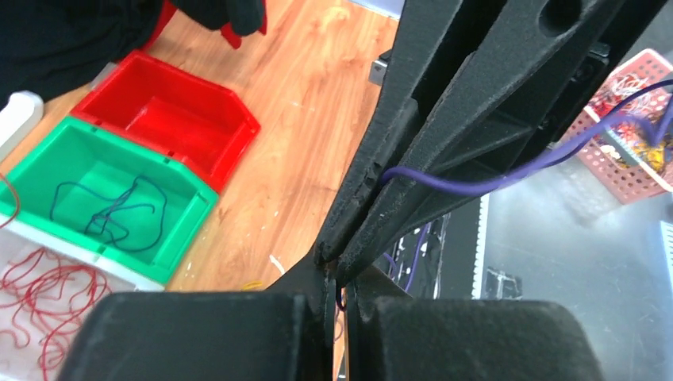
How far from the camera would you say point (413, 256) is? 48.4 cm
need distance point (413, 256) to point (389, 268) 4.0 cm
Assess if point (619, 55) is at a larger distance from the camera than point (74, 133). no
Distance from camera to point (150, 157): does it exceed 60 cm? no
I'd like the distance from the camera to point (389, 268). 47.1 cm
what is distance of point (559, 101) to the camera 10.9 cm
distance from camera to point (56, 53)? 45.2 cm
